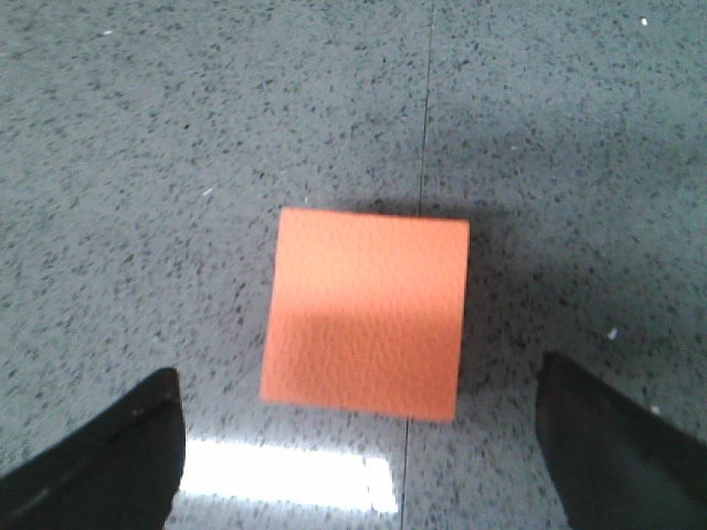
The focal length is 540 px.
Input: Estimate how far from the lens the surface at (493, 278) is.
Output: ~226 mm
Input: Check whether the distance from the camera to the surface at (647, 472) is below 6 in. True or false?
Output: True
